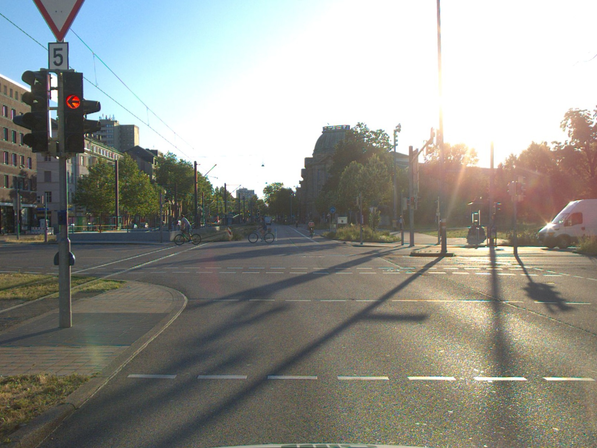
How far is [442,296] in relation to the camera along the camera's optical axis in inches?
496

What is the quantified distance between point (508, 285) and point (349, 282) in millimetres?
3906

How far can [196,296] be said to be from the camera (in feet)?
40.1

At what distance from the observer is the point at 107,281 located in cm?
1593

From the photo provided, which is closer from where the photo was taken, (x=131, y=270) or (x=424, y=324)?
(x=424, y=324)

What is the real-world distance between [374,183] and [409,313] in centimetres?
4557

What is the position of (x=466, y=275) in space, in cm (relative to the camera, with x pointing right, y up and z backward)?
(480, -139, -1720)

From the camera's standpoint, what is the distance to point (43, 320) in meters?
9.42

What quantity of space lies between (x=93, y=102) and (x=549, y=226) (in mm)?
32080

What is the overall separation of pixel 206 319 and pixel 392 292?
505 centimetres

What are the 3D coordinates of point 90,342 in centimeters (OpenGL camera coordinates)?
(-264, -143, -764)

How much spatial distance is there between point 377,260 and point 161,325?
50.7ft

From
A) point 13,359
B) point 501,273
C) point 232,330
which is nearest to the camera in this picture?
point 13,359

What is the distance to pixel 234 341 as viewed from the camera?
7697 mm

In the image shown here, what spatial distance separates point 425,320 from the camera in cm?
950

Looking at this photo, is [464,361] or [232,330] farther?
[232,330]

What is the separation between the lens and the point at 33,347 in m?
7.37

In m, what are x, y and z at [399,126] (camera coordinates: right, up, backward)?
(12.26, 11.33, -73.55)

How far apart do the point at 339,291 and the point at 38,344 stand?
7.11 metres

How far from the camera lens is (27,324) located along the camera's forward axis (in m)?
8.89

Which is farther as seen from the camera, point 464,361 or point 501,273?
point 501,273

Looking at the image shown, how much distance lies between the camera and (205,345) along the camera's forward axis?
295 inches

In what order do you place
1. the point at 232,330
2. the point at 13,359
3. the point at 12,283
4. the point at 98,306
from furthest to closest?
the point at 12,283
the point at 98,306
the point at 232,330
the point at 13,359
